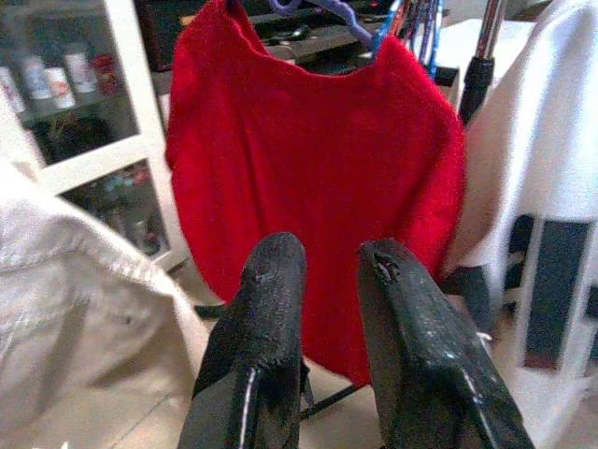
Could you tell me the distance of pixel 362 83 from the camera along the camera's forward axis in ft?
0.823

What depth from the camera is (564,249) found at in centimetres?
21.3

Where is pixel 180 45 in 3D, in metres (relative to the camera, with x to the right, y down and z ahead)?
(-0.111, -0.164, 0.348)

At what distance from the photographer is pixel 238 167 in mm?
376

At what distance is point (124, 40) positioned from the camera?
825mm

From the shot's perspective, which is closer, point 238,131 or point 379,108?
point 379,108

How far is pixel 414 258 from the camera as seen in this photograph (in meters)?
0.080

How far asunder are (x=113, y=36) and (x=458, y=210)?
0.858 metres

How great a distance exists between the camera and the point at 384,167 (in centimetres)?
26.7

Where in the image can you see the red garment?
[317,167]

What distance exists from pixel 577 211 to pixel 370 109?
135 mm

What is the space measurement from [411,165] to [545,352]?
0.150 metres

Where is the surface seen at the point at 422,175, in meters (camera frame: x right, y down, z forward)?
(0.078, -0.031, 0.247)

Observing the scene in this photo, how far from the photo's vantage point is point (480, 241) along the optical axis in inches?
9.28

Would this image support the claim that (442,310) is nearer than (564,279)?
Yes

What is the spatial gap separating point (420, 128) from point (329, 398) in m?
0.739

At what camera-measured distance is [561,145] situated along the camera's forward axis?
193mm

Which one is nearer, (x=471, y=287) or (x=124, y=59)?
(x=471, y=287)
